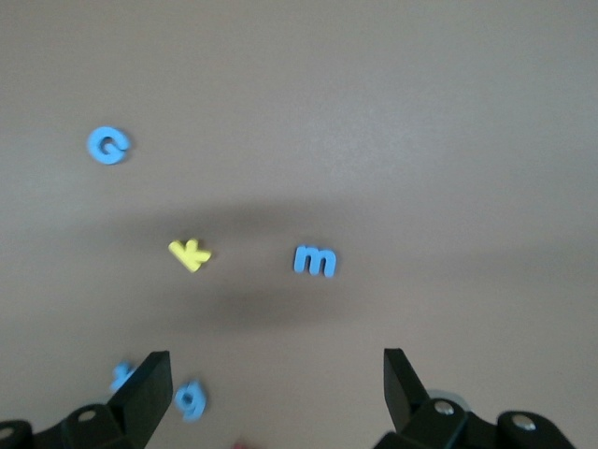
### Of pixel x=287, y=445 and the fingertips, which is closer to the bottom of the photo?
pixel x=287, y=445

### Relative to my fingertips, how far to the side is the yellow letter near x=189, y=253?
left: 8.8 centimeters

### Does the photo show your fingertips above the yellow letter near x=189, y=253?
no

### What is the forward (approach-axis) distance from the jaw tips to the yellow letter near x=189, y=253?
16.4 centimeters

